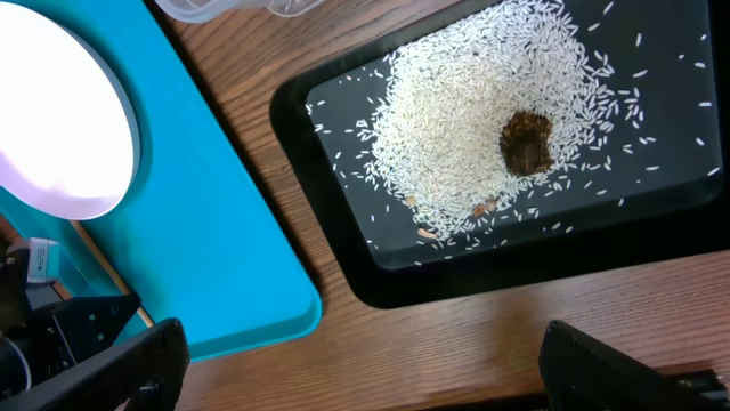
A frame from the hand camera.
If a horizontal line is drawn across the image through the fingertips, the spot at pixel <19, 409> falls below it.
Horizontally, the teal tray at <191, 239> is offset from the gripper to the left.
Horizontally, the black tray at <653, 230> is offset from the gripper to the right.
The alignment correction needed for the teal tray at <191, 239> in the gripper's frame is 17.2 centimeters left and 11.4 centimeters down.
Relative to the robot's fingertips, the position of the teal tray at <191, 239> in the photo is higher.
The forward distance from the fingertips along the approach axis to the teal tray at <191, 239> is 24.7 centimeters.
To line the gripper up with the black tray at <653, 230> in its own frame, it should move 20.0 centimeters right and 5.0 centimeters down.
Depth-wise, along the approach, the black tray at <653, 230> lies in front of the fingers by 15.3 centimeters.
